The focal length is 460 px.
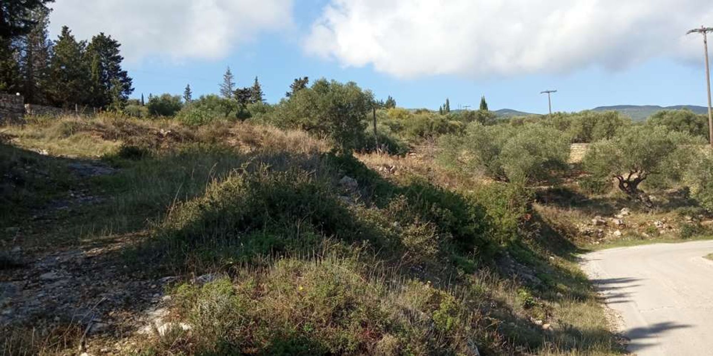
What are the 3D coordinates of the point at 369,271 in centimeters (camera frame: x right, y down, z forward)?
(16, 112, 549)

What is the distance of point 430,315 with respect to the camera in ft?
16.3

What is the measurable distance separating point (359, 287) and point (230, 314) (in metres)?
1.33

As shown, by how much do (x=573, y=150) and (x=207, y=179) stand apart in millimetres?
38332

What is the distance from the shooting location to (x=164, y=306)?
167 inches

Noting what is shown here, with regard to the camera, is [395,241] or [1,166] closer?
[395,241]

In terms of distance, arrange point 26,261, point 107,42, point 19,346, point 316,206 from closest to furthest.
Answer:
point 19,346, point 26,261, point 316,206, point 107,42

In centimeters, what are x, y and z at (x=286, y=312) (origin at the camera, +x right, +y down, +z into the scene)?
(-62, 118, 402)

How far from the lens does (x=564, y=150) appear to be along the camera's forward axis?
31734mm

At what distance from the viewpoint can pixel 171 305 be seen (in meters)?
4.23

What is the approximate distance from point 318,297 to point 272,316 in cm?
45

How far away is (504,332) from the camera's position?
6398 millimetres

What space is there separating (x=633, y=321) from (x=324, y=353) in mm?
7607

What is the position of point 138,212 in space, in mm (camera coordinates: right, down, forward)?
(-3553, 566, 7496)

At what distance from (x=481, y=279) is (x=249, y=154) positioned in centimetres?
614

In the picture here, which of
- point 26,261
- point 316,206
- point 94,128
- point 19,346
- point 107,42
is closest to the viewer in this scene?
point 19,346

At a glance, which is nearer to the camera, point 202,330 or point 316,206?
point 202,330

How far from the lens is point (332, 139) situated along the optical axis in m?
22.7

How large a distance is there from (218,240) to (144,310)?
58.3 inches

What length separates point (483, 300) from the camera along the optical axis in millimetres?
7430

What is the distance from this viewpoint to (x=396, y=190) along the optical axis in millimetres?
10875

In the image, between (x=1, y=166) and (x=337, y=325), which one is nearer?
(x=337, y=325)

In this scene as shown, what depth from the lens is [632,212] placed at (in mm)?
28906
